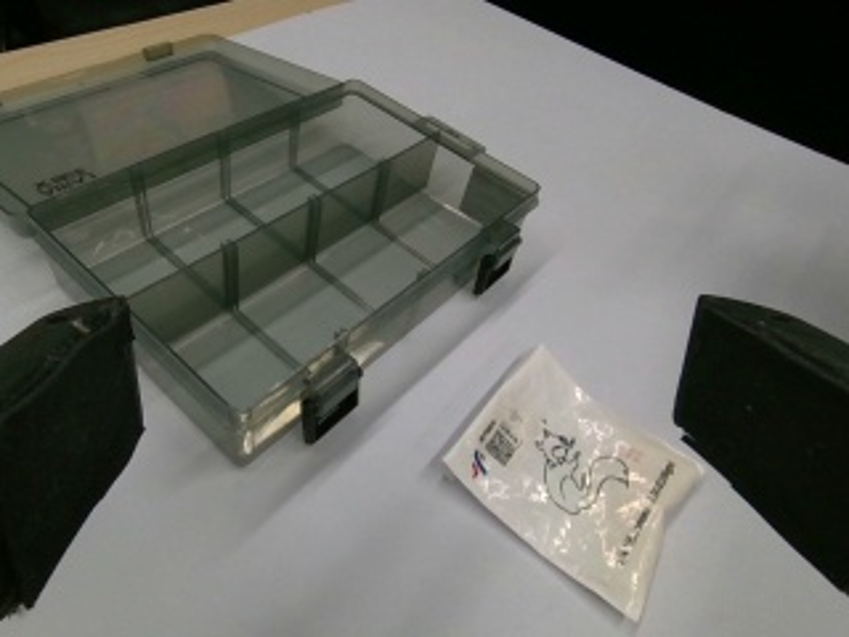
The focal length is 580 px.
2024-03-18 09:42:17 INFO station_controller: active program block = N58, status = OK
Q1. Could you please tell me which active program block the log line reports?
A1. The log line reports the active program block as N58.

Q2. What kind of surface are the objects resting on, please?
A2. They are resting on a plain white surface, like a covered tabletop.

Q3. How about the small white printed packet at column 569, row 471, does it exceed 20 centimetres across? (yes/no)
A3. No

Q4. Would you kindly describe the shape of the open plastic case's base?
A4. Rectangular, with divided compartments

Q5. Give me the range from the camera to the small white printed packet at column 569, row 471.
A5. 23.0 centimetres

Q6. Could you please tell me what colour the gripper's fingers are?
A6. The gripper's fingers are black.

